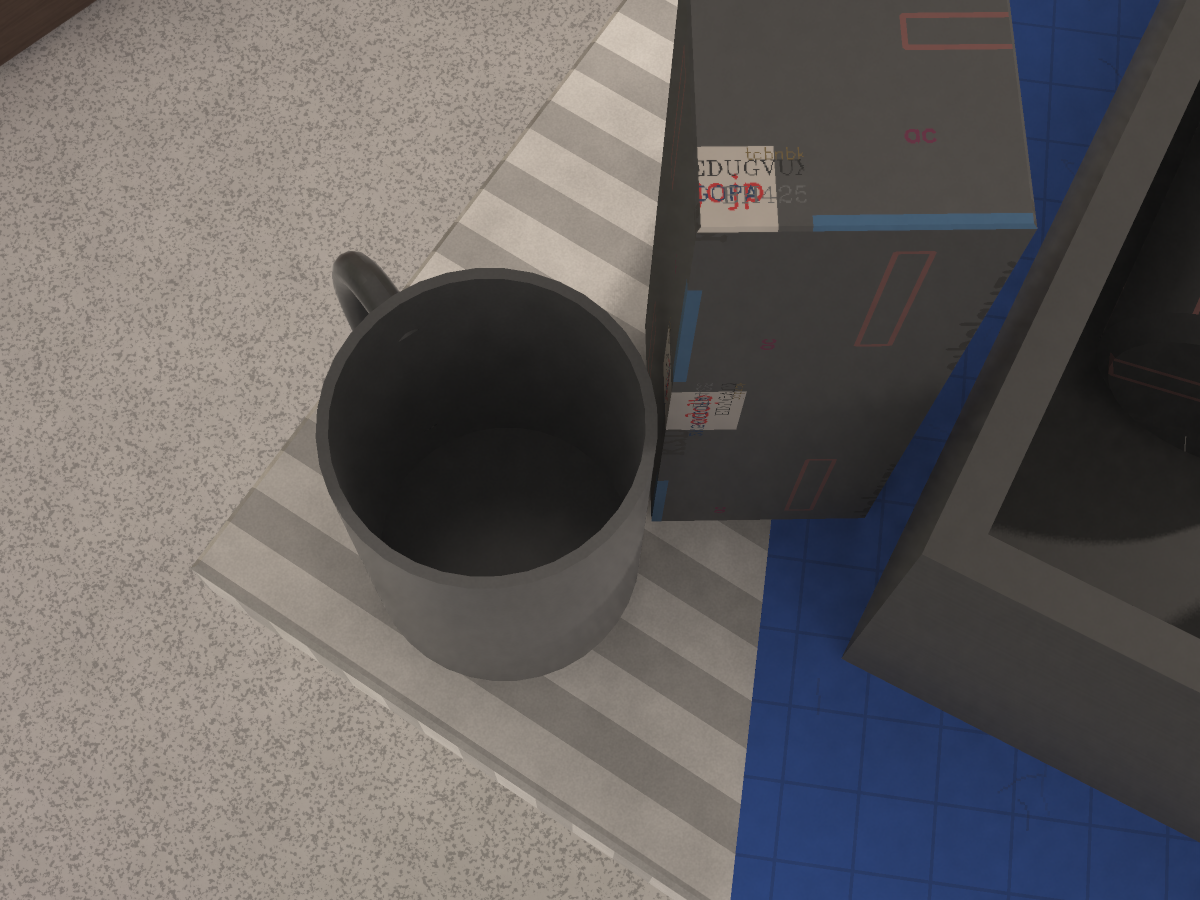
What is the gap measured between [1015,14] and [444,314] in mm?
266

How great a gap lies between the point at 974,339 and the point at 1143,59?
100 millimetres

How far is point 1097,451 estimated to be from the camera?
0.505 metres

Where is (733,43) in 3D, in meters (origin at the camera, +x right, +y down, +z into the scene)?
(0.027, -0.083, 0.324)

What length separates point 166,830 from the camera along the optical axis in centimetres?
122.5

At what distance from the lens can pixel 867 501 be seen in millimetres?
482

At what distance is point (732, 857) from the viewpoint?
0.466 metres

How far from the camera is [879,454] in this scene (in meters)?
0.441

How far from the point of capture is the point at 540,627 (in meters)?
0.421

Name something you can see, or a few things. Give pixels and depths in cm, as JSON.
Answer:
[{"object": "mug", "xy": [489, 462], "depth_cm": 50.0}]

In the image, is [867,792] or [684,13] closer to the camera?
[684,13]

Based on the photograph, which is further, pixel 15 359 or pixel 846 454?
pixel 15 359

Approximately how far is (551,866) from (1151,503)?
2.655 feet

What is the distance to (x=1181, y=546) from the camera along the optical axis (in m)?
0.495

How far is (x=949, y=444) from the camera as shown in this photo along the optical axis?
483mm

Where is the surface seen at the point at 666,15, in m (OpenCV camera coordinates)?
(0.023, -0.153, 0.560)

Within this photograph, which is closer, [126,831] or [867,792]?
[867,792]

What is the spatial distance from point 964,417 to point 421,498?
16.8cm
